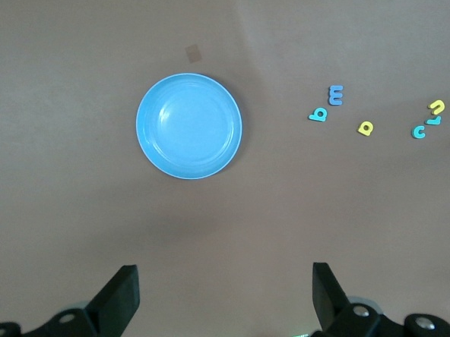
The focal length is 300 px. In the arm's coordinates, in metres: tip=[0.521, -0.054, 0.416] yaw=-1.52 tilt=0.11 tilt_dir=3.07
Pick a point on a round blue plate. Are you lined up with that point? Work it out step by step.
Round blue plate: pixel (190, 126)
Where the gripper would land: (243, 147)
Error right in the picture ≈ -0.101 m
Error up in the picture ≈ 0.044 m
Picture right, in the arm's axes = (cos(yaw), sin(yaw)) = (cos(-1.52), sin(-1.52)) = (0.051, -0.999)
Picture up, in the arm's axes = (-sin(yaw), cos(yaw)) = (0.999, 0.051)
Move = error right × picture right + error up × picture up = -0.101 × (0.051, -0.999) + 0.044 × (0.999, 0.051) = (0.039, 0.103) m
New position = tip + move = (0.521, -0.054) + (0.039, 0.103) = (0.560, 0.049) m
Distance to move = √(0.039² + 0.103²) = 0.110 m
Lined up (within 0.02 m)? 0.110 ≥ 0.02, so no
